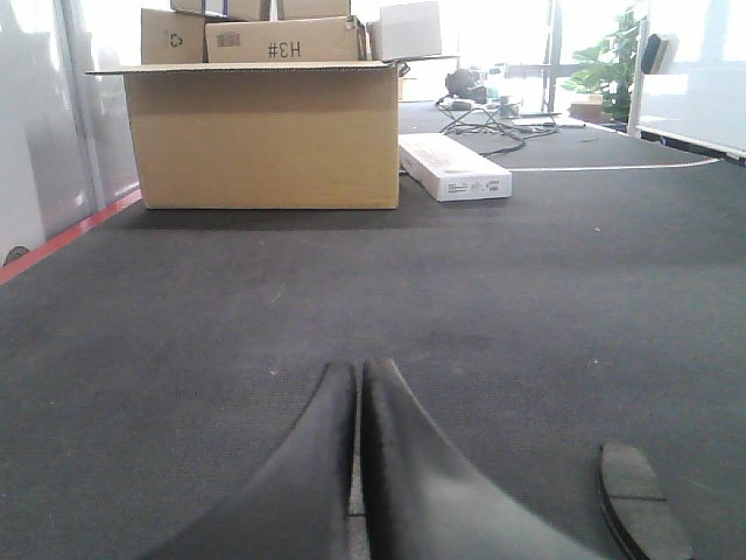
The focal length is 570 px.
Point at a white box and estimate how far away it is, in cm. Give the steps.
Position in the image: (405, 34)
Edge pixels: (370, 36), (440, 26)
Size in pixels = sqrt((440 - 370)^2 + (36 - 26)^2) = 71 px
Real size ≈ 10.9 cm
Distance from the camera = focal length * real size / size in pixels = 570 * 10.9 / 71 = 87.5 cm
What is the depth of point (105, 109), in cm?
114.6
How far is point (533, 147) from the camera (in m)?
1.62
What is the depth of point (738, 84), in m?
1.34
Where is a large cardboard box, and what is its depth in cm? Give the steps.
Position in the image: (278, 134)
Edge pixels: (133, 138), (396, 134)
Size in pixels = sqrt((396 - 133)^2 + (138 - 134)^2) = 263 px
Real size ≈ 45.4 cm
Distance from the camera = focal length * real size / size in pixels = 570 * 45.4 / 263 = 98.4 cm
